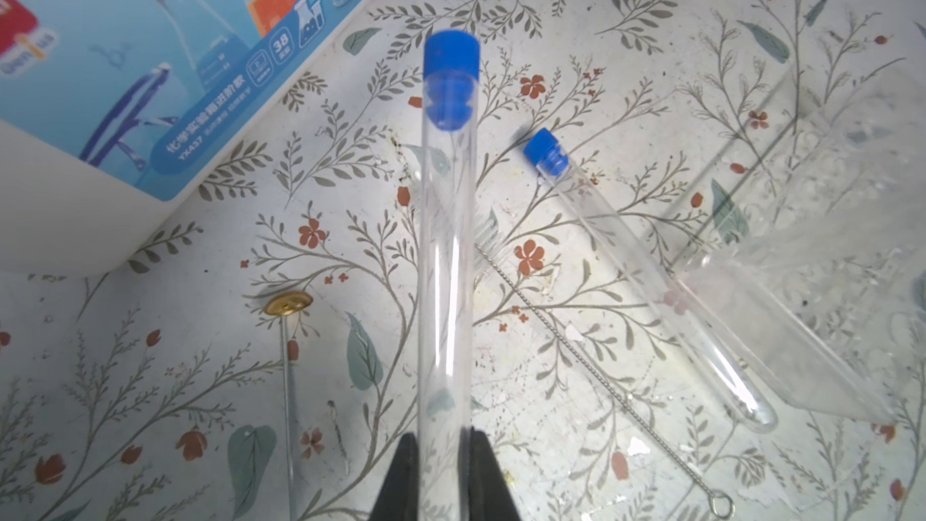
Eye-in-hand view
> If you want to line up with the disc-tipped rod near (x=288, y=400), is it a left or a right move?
left
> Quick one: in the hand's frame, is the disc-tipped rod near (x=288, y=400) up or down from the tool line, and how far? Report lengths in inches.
1.3 in down
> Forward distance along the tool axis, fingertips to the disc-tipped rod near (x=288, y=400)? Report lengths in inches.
1.8 in
